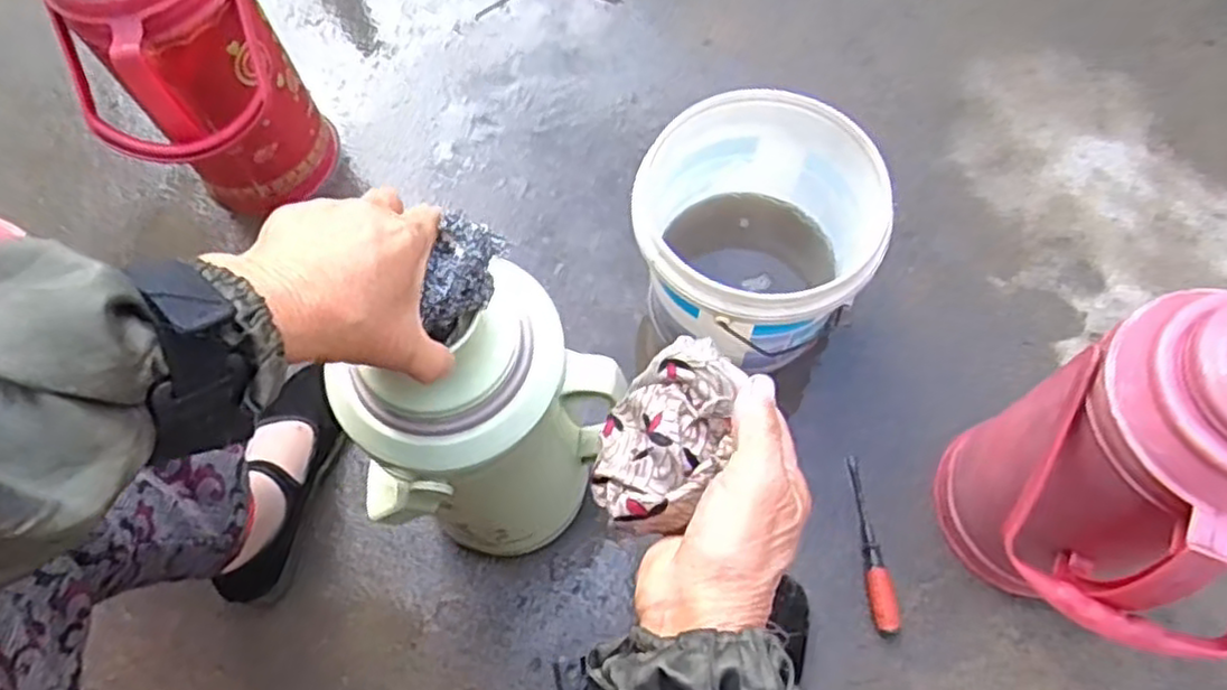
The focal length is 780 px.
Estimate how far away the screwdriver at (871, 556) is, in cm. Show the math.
Edges: (852, 456), (889, 636)
Actual size across the line of sight ~ 17.0 cm
Apparent size = sqrt((889 - 852)**2 + (636 - 456)**2) = 184 px
Distance from the camera = focal length * actual size / apparent size = 780 * 17.0 / 184 = 72.1 cm
